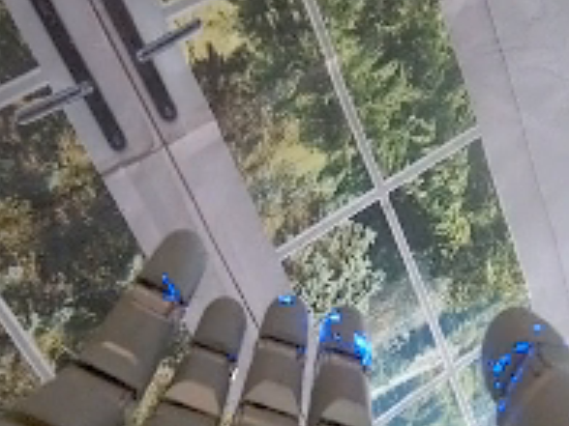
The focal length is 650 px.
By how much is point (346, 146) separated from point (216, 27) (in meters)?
0.144

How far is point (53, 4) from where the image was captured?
1.732ft

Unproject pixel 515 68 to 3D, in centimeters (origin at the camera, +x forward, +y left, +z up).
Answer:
(66.4, -23.0, 12.7)

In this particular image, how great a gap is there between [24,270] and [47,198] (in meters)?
0.056

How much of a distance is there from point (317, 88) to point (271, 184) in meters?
0.087

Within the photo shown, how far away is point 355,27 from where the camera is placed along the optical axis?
1.993 ft

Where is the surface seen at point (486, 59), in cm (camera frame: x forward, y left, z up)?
(65.2, -19.7, 13.2)

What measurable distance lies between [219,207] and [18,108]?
164mm

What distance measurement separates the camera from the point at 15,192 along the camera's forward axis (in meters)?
0.528

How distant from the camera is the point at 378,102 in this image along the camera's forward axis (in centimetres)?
62.1

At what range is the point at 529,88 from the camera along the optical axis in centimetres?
67.1

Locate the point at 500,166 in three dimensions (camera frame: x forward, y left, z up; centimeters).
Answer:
(66.8, -22.2, 4.0)

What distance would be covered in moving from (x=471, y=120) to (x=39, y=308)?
427 mm

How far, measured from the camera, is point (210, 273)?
1.893 ft

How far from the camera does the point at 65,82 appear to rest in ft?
1.755

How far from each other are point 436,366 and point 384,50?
29.4cm

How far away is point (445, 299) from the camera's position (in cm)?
66.1

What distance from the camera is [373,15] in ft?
2.011
